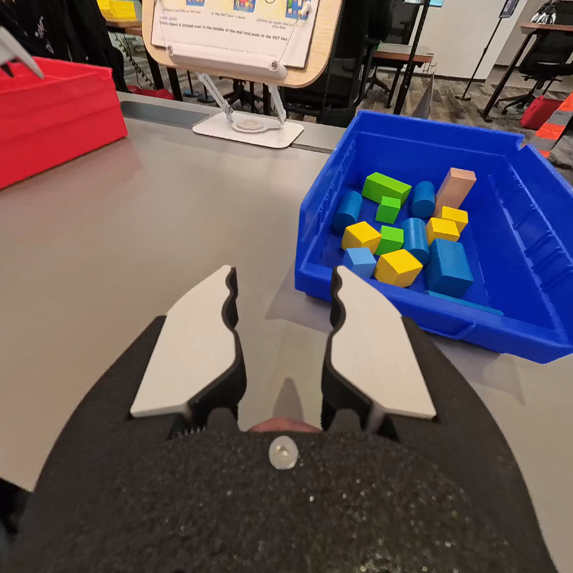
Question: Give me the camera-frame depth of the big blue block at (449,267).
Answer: 24.2 centimetres

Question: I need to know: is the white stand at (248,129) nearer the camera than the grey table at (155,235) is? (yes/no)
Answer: No

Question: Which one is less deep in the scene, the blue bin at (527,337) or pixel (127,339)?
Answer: The blue bin at (527,337)

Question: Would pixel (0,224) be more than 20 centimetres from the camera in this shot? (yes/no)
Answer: Yes

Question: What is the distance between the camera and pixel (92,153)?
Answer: 43.6 centimetres

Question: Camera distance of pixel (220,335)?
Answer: 8.2 centimetres

